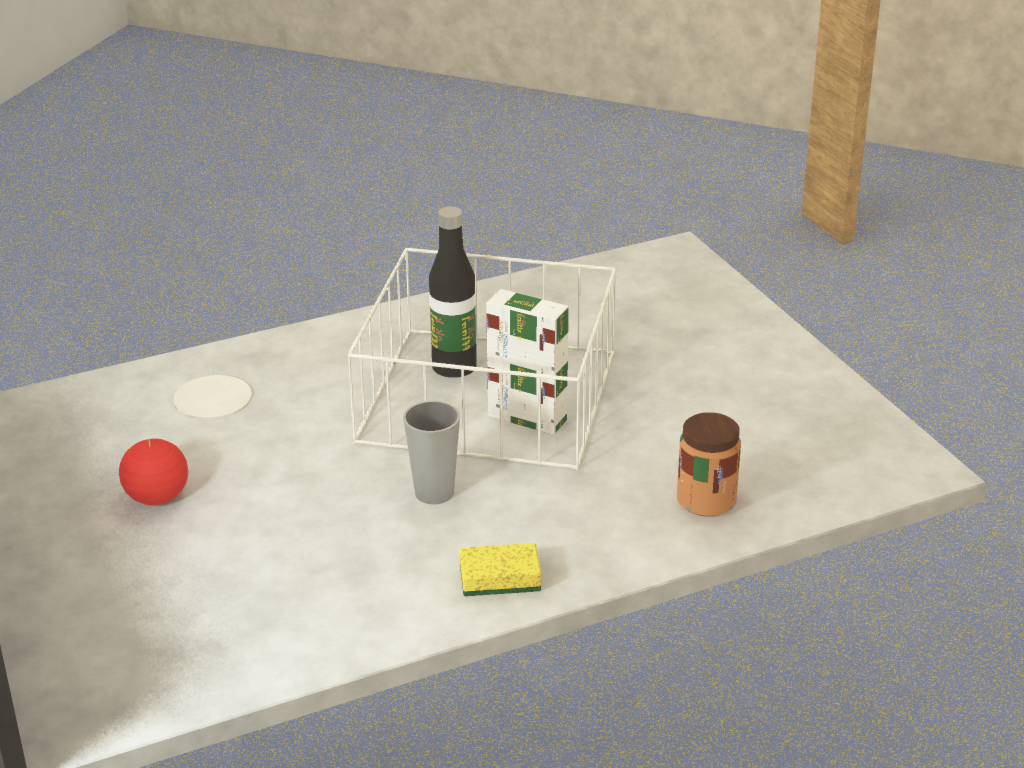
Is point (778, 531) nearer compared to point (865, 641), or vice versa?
point (778, 531)

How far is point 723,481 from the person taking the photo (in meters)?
2.05

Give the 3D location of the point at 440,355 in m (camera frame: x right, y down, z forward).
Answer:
(-0.095, -0.038, 2.327)

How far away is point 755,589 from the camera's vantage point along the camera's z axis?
3.32 meters

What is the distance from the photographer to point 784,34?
193.01 inches

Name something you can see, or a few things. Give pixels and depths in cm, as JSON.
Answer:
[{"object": "cup", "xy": [432, 449], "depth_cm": 205.1}, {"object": "sponge", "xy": [500, 569], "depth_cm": 195.7}]

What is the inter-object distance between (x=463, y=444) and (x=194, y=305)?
2.18 m

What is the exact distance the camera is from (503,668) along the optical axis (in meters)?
3.14

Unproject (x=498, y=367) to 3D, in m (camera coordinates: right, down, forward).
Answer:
(-0.017, -0.021, 2.212)

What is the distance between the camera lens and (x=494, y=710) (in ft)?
10.00

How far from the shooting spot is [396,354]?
2380 millimetres

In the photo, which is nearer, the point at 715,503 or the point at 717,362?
the point at 715,503

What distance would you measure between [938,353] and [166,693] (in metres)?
2.59

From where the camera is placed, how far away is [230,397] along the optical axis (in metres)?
2.29

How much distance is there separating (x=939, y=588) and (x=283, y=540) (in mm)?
1674

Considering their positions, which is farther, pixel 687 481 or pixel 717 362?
pixel 717 362

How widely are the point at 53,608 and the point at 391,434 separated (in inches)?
18.55

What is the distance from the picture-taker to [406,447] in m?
2.20
